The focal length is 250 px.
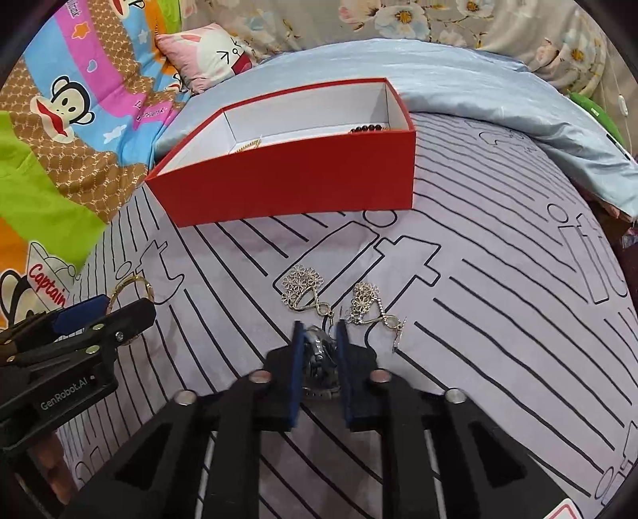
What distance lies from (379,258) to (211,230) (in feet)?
0.488

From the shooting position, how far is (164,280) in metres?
0.186

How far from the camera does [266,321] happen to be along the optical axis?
5.78 inches

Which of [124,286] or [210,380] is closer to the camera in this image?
[210,380]

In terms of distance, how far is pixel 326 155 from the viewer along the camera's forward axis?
5.77 inches

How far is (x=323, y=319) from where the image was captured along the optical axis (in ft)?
0.461

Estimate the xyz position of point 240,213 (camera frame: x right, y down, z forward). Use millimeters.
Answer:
(-68, -47, 202)

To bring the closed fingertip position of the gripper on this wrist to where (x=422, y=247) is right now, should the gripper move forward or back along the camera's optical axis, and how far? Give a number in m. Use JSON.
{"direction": "forward", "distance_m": 0.025}

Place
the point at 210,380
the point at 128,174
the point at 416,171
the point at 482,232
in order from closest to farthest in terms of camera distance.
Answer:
the point at 210,380 < the point at 482,232 < the point at 416,171 < the point at 128,174

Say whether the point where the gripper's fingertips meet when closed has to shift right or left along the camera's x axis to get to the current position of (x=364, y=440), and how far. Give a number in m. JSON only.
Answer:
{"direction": "right", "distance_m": 0.021}

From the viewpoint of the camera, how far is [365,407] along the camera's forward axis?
0.067m

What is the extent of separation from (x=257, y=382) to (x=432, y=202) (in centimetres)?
17.3

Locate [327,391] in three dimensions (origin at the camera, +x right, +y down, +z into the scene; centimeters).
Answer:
(0.4, 6.2, 11.3)

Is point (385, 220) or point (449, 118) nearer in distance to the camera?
point (385, 220)

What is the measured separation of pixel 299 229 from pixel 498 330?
0.153 m

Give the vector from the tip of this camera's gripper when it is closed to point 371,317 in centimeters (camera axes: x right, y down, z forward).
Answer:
(2.7, -0.9, 0.5)

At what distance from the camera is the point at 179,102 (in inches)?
20.98

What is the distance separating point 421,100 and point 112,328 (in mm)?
400

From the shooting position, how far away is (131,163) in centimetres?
36.4

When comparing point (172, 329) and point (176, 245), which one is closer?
point (172, 329)

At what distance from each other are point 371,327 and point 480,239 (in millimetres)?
101

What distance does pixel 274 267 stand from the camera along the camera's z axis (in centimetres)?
16.9

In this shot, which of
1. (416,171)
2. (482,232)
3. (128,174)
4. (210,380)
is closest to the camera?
(210,380)

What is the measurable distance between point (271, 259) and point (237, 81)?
74.7 cm

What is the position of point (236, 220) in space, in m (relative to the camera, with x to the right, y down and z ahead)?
(-0.074, -0.042, 0.207)

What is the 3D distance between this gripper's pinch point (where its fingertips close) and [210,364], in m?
0.074

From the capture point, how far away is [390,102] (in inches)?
8.60
